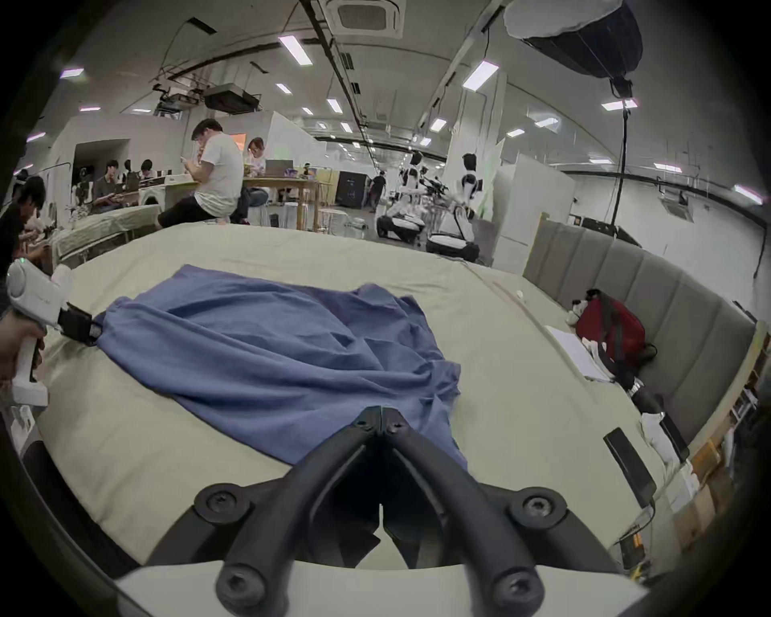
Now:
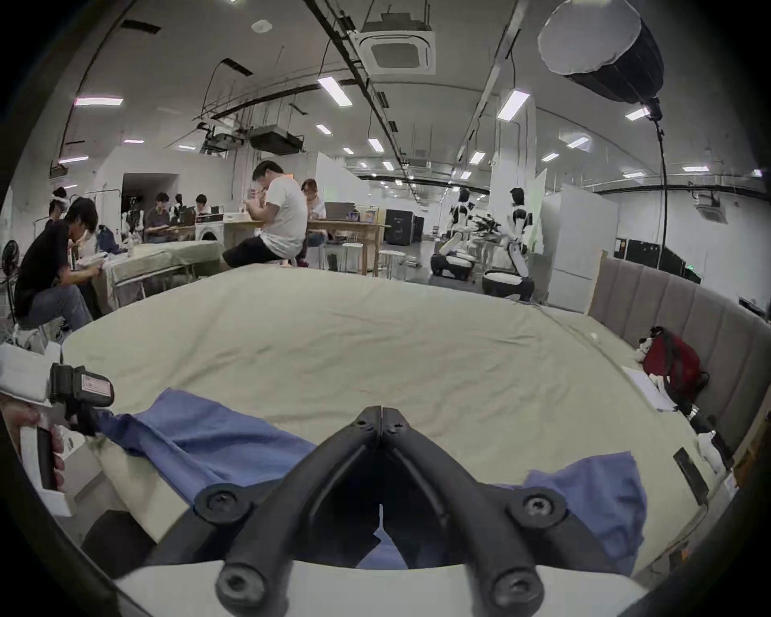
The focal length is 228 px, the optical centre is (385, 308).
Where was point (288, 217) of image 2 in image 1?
[222, 175]
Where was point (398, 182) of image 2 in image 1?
[356, 145]
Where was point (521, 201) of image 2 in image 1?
[472, 167]
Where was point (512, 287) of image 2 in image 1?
[456, 250]
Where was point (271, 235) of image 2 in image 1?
[204, 194]
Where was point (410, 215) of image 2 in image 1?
[364, 177]
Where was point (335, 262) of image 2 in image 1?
[276, 223]
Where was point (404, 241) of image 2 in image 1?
[356, 204]
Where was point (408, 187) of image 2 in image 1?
[366, 151]
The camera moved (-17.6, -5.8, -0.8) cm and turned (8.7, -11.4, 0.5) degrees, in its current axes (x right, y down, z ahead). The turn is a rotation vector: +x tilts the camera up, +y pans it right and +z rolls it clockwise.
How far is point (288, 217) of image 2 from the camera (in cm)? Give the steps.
In image 1: (222, 175)
Lens distortion: too large to triangulate
Depth by eye ≈ 149.5 cm
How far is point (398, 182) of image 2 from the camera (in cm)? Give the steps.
In image 1: (356, 145)
Lens distortion: too large to triangulate
Depth by eye ≈ 757.4 cm
